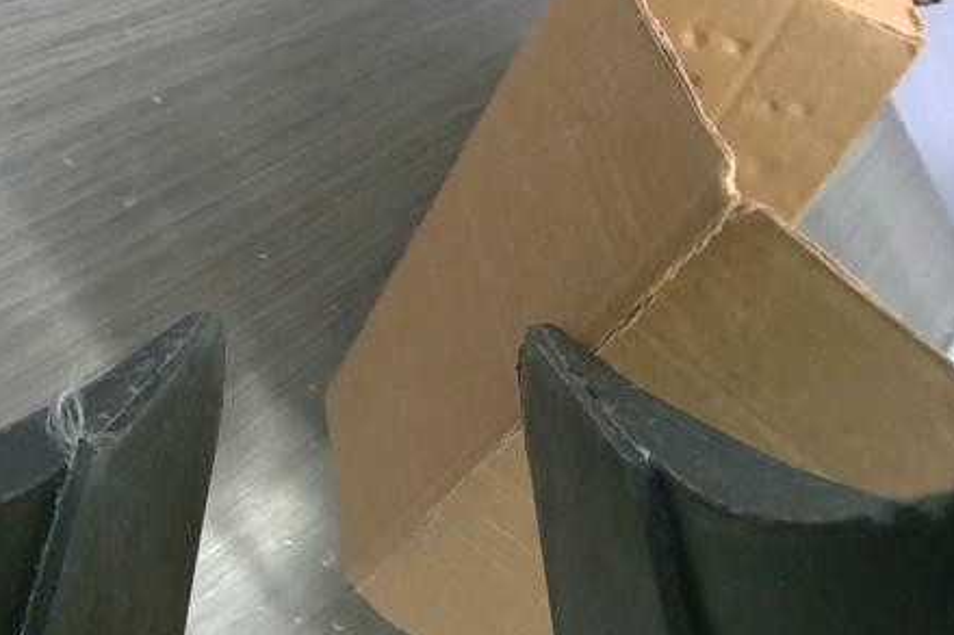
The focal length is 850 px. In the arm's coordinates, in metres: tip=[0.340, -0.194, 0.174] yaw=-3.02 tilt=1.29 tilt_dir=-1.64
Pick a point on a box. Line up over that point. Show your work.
Box: pixel (729, 29)
Where the gripper would land: (92, 419)
Gap right in the image ≈ 0.041 m
Gap up in the image ≈ 0.048 m
Image right, in the arm's axes = (cos(yaw), sin(yaw)) = (cos(-3.02), sin(-3.02)) = (-0.993, -0.121)
Image up, in the arm's axes = (-sin(yaw), cos(yaw)) = (0.121, -0.993)
Move = gap right * image right + gap up * image up = 0.041 * (-0.993, -0.121) + 0.048 * (0.121, -0.993) = (-0.035, -0.053) m
Target = tip + move = (0.340, -0.194) + (-0.035, -0.053) = (0.305, -0.247) m
Distance to move = sqrt((-0.035)^2 + (-0.053)^2) = 0.064 m
Lined up to begin with (within 0.02 m)? 0.064 >= 0.02, so no
